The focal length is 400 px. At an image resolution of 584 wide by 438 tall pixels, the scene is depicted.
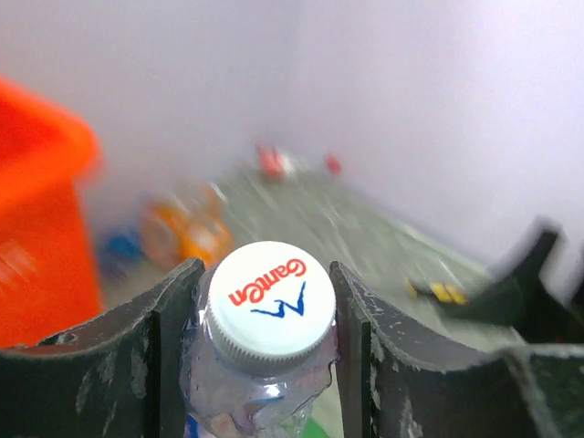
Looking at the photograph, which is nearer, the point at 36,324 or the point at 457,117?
the point at 36,324

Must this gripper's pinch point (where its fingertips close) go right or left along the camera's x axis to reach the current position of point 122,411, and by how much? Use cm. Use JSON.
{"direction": "left", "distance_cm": 2.0}

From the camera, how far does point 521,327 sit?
339mm

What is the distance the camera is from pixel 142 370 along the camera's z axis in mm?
76

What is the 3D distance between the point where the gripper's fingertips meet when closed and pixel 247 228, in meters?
0.63

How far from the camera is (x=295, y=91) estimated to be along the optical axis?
3.113 ft

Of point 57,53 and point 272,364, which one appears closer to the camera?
point 272,364

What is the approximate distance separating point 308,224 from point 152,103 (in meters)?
0.37

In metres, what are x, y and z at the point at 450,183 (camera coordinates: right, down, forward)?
(0.321, -0.071, 0.803)

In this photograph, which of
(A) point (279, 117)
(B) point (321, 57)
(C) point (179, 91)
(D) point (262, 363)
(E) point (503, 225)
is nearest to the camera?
(D) point (262, 363)

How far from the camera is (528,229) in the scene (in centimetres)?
74.4

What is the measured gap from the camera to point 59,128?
280mm

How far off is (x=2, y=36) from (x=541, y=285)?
2.087ft

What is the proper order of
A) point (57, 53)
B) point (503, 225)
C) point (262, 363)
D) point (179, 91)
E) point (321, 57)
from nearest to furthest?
point (262, 363)
point (57, 53)
point (179, 91)
point (503, 225)
point (321, 57)

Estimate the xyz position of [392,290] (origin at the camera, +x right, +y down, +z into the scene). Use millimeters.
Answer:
(178, 127, 700)

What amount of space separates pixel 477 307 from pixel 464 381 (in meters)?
0.33

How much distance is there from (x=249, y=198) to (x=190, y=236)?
0.23 m

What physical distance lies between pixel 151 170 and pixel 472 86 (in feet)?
1.99

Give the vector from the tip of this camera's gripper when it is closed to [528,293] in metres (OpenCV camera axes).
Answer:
(0.207, 0.044, 0.181)

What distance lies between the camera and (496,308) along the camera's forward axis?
33.4 cm

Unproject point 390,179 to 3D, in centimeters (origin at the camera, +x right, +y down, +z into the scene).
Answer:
(21.9, -8.9, 88.8)

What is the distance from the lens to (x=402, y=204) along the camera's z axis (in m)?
0.90

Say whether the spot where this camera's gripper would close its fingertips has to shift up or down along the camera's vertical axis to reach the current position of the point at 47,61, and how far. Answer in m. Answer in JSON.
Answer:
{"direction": "up", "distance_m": 0.230}

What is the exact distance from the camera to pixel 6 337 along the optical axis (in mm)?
301

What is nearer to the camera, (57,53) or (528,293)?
(528,293)

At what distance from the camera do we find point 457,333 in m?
0.65

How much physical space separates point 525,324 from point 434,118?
51.9 centimetres
